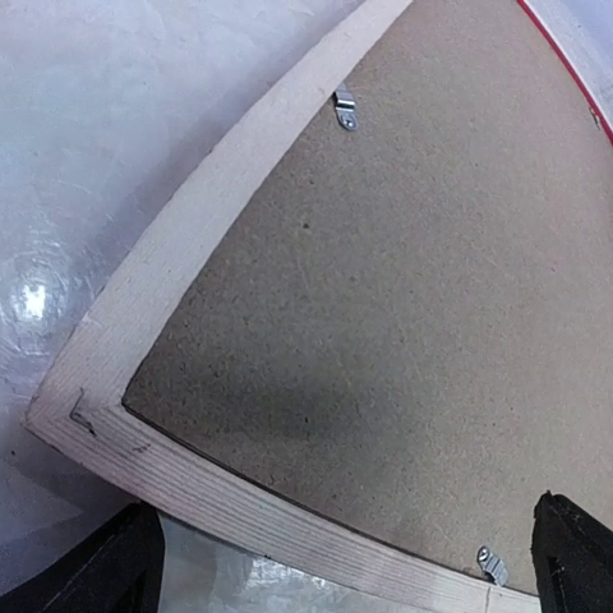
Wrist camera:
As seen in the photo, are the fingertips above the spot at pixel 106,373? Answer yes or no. no
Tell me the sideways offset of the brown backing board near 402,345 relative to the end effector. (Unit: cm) right: 2.0
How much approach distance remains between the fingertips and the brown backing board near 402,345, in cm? 6.7
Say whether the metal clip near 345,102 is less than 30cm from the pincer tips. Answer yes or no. yes
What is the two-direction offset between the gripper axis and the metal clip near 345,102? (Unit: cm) right: 0.2, then up: 8.7
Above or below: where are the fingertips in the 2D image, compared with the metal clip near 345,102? below
